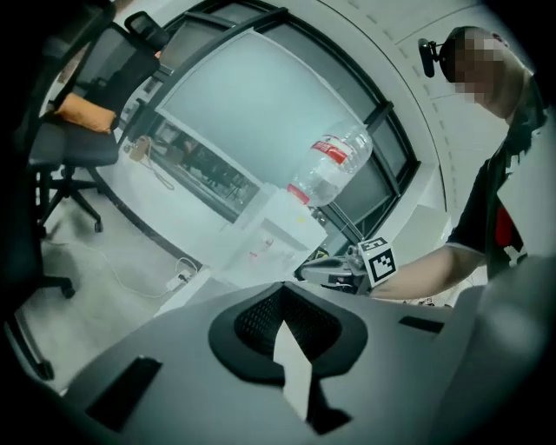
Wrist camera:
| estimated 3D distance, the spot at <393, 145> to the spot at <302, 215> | 186.4 cm |
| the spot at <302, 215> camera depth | 46.1 cm |
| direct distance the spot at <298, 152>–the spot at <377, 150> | 84.8 cm |
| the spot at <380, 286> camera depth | 23.2 cm |
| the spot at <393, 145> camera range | 124.7 cm |
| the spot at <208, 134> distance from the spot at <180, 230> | 79.8 cm |
